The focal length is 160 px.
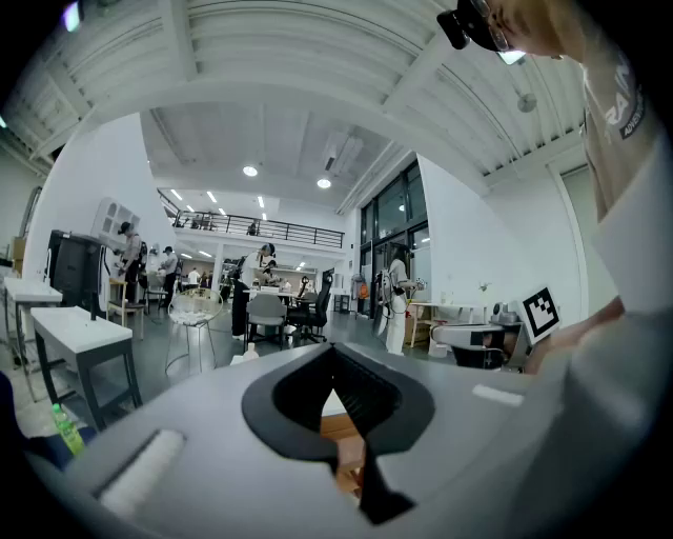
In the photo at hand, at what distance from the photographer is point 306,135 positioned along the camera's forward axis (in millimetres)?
4160

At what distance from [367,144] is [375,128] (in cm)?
405.2

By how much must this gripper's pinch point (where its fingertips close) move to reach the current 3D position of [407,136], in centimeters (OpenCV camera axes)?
(74.0, -140.6, 116.4)

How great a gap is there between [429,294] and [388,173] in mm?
3747

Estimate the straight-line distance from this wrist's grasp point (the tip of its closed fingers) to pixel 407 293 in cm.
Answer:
420.6

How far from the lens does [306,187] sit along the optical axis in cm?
644.7

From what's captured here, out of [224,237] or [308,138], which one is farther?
[224,237]

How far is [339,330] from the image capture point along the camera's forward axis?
338.7 cm

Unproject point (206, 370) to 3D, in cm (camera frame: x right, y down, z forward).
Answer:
(-121.6, 97.4, 110.7)

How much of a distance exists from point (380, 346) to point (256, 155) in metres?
6.84

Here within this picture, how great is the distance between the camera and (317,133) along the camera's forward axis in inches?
161.08

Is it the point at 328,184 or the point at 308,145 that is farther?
the point at 328,184

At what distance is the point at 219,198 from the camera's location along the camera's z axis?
20.652ft

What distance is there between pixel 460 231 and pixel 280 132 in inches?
219.24

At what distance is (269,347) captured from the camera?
6.374ft

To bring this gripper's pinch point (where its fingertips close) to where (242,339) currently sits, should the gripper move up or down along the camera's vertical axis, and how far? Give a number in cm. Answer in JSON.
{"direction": "down", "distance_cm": 102.7}

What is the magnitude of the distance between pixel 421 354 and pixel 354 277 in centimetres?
371.1

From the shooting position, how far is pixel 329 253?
659.4cm

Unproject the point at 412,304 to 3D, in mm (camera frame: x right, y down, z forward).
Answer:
(1461, 697, 2760)

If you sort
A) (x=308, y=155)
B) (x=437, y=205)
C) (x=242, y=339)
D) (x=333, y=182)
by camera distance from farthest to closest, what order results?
(x=333, y=182)
(x=308, y=155)
(x=437, y=205)
(x=242, y=339)

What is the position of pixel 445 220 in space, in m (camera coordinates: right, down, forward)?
(2.069, -0.882, 2.561)

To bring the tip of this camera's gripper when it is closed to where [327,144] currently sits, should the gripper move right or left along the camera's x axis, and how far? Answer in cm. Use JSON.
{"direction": "left", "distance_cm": 22.8}

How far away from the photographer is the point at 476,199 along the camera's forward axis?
1.95 metres

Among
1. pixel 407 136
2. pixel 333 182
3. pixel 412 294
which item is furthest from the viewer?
pixel 333 182

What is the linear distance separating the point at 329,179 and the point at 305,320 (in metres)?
5.84

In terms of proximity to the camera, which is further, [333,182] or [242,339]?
[333,182]

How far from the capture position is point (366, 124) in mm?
1195
